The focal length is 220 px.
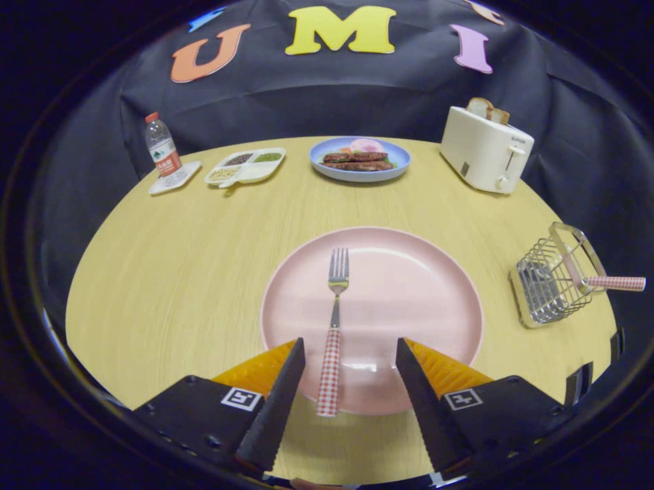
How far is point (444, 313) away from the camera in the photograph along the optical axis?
0.588 feet

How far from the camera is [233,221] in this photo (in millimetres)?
299

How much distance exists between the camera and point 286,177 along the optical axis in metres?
0.388

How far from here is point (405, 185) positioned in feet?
1.186

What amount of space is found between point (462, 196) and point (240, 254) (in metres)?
0.383

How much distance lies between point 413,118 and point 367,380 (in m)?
0.775

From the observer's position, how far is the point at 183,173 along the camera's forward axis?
0.412 metres

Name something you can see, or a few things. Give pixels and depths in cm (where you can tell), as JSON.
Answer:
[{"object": "divided tray", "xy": [246, 166], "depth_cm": 39.9}, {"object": "white toaster", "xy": [484, 150], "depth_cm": 28.0}, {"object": "round wooden worktop", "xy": [187, 272], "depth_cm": 23.3}, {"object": "water bottle", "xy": [161, 150]}, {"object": "white coaster", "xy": [176, 179]}, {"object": "pink plate", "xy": [419, 285], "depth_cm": 20.6}]

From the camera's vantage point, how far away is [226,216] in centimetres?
31.0

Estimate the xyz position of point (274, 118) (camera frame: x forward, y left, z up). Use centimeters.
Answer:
(57.4, 18.6, 46.3)

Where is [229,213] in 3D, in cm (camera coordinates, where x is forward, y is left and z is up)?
(31.5, 15.2, 5.6)

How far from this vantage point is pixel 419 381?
0.084m

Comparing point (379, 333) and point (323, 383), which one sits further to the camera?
point (379, 333)

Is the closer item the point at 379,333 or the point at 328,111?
the point at 379,333

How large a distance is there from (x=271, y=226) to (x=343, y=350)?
19.9cm

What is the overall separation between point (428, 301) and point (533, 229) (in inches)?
12.35

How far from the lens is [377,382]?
0.138 m

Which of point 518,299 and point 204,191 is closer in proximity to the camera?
point 518,299
